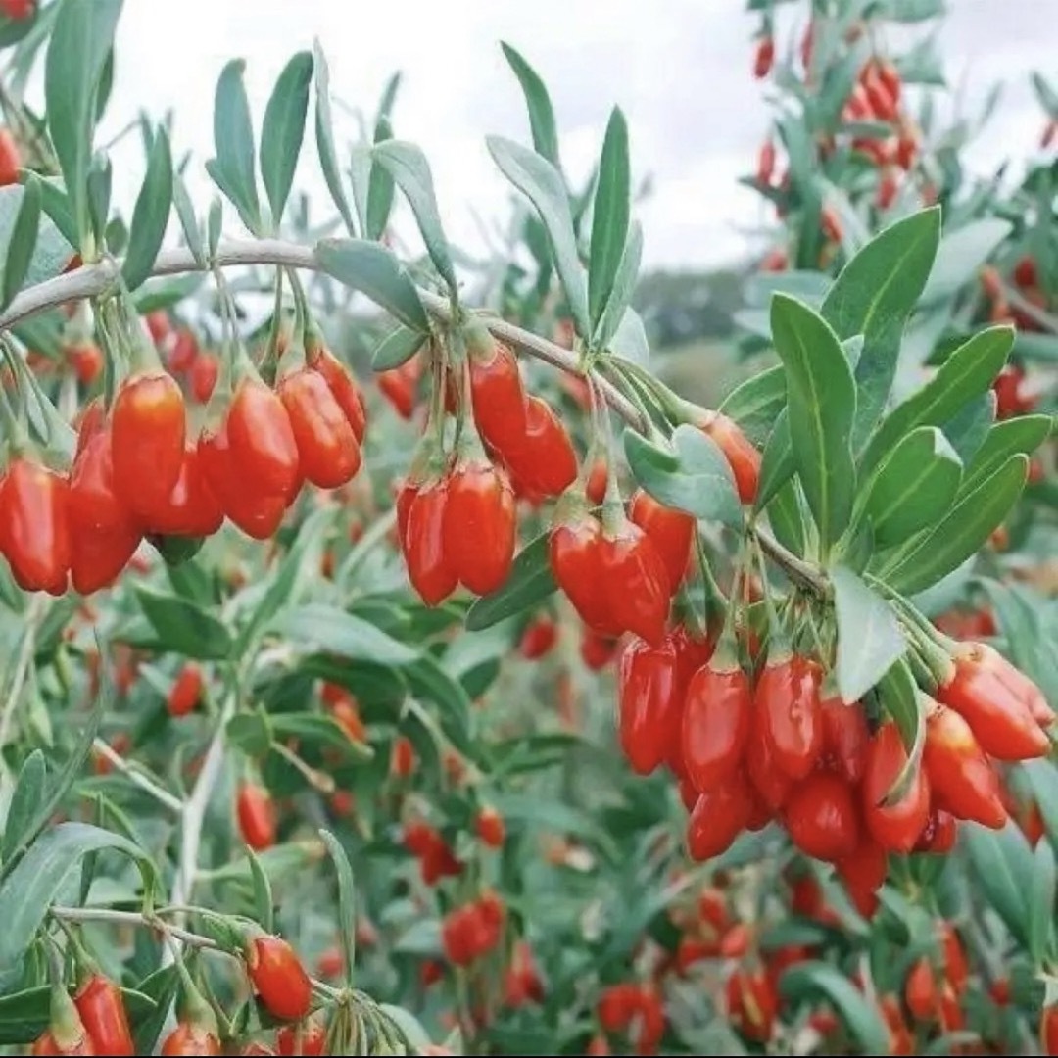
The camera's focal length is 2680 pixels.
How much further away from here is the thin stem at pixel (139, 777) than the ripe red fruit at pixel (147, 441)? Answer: About 14.5 cm.
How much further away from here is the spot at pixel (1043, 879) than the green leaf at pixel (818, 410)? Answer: About 17.5 cm.
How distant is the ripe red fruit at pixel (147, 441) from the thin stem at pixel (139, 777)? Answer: Somewhere around 15.7 cm.
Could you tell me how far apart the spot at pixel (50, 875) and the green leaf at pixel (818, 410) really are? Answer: 12.3 cm or so.
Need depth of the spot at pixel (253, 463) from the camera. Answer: 34.4 cm.
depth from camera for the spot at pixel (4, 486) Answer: Its depth is about 35.1 cm.
